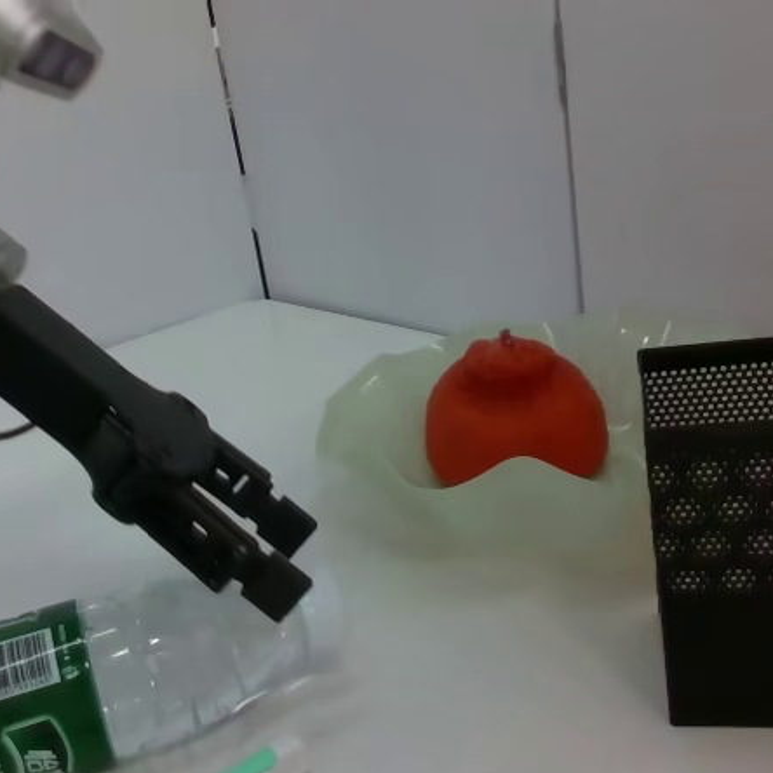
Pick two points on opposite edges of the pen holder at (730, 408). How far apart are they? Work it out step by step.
Physical span ≈ 12.4 cm
Edges: (727, 343), (727, 725)
Apparent span = 725 − 343 = 382 px
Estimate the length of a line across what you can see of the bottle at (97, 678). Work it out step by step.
Physical span ≈ 5.9 cm
Edges: (75, 601), (122, 763)
Apparent span = √((122 − 75)² + (763 − 601)²) = 169 px
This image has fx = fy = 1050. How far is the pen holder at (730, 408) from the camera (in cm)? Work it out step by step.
Distance from the camera = focal length × physical span ÷ apparent span = 1050 × 12.4 ÷ 382 = 34.1 cm
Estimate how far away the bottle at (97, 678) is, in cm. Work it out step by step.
Distance from the camera = focal length × physical span ÷ apparent span = 1050 × 5.9 ÷ 169 = 36.7 cm
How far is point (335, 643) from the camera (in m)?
0.398
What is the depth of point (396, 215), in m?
0.784
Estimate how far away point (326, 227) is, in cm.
86.8
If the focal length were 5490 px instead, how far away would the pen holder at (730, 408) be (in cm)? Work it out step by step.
Distance from the camera = focal length × physical span ÷ apparent span = 5490 × 12.4 ÷ 382 = 178.2 cm
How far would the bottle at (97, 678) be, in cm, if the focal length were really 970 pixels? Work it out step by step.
Distance from the camera = focal length × physical span ÷ apparent span = 970 × 5.9 ÷ 169 = 33.9 cm
